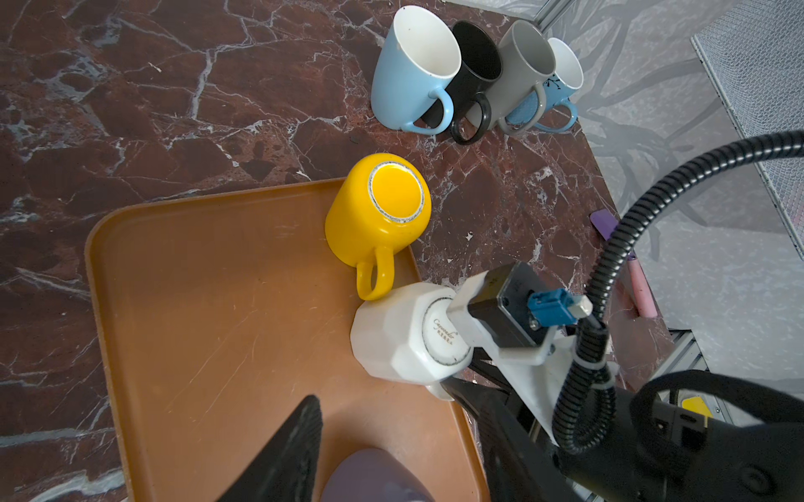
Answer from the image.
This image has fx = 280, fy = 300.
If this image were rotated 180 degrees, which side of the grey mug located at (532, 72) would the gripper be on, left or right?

right

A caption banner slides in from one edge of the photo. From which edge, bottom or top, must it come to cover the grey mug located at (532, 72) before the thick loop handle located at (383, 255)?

top

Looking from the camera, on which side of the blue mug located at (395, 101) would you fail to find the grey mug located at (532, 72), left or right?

left

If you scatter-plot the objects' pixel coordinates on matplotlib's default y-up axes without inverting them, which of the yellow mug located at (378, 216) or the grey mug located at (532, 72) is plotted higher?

the yellow mug

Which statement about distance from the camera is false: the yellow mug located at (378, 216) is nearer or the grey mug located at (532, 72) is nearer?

the grey mug is nearer

